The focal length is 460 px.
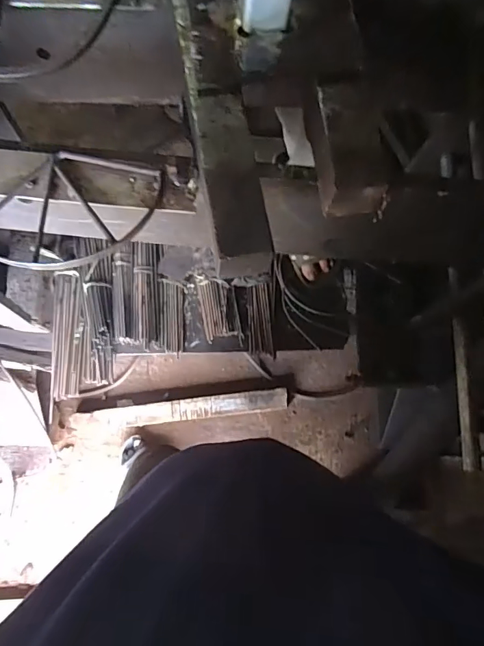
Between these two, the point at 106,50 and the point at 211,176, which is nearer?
the point at 211,176

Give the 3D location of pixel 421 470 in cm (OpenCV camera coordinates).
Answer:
(47.7, 39.8, 122.5)

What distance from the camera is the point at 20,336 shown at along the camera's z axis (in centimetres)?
111.9

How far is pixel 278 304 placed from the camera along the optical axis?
1.017 m

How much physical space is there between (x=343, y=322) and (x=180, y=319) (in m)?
0.365

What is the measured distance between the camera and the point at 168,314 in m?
0.998

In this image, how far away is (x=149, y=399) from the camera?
4.436 feet

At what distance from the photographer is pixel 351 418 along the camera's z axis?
1367 mm

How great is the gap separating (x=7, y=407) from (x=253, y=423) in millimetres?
671

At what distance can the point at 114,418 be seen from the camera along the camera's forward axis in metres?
1.283

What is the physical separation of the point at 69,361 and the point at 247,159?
0.671m

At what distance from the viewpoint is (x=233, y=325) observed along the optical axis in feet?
3.264

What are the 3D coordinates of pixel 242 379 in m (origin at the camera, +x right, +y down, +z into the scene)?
(0.001, 0.177, 1.388)

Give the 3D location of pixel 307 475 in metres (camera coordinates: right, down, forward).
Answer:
(0.080, 0.191, 0.563)

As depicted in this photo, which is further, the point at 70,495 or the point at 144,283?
the point at 70,495

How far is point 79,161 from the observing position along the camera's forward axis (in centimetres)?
44.9

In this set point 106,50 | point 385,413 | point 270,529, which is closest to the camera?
point 270,529

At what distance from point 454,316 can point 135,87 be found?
2.039ft

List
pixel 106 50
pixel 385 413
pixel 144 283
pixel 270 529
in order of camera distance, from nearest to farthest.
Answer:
pixel 270 529, pixel 106 50, pixel 144 283, pixel 385 413

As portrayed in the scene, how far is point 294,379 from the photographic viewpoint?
4.544ft

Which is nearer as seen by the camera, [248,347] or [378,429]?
[248,347]

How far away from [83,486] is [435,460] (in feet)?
3.200

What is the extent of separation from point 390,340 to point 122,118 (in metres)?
1.167
